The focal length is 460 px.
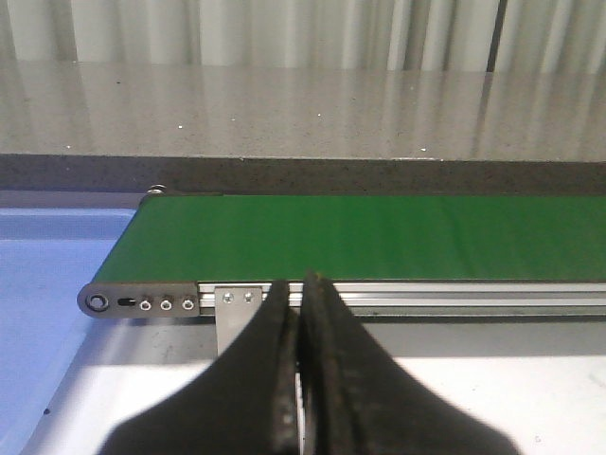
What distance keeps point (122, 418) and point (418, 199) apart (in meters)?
0.317

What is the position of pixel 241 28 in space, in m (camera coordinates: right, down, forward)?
(-0.144, -0.412, 1.084)

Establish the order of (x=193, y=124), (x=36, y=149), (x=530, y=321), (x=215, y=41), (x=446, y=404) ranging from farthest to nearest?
(x=215, y=41)
(x=193, y=124)
(x=36, y=149)
(x=530, y=321)
(x=446, y=404)

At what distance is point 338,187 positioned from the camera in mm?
518

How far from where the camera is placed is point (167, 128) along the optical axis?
59.1 centimetres

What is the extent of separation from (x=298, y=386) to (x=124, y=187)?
1.486 ft

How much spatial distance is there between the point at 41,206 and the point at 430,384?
17.31 inches

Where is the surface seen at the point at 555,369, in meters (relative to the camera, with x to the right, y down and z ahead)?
(0.192, 0.124, 0.357)

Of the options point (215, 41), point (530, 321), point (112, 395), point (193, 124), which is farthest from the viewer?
point (215, 41)

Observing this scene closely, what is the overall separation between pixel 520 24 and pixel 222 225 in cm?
99.9

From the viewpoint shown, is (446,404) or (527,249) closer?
(446,404)

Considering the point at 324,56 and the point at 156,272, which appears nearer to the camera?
the point at 156,272

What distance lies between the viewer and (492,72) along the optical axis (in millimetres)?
1115

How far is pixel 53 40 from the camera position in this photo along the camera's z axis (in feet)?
3.485

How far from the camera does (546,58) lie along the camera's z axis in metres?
1.117

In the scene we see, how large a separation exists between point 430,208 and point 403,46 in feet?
2.502

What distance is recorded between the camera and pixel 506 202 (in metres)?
0.462

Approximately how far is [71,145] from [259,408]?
526 millimetres

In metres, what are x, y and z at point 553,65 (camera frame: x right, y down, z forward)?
(0.603, -0.339, 1.131)

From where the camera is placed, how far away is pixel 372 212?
1.436 ft

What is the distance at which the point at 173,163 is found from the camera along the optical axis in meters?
0.499

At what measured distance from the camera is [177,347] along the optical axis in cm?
36.8

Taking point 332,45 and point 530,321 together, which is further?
point 332,45
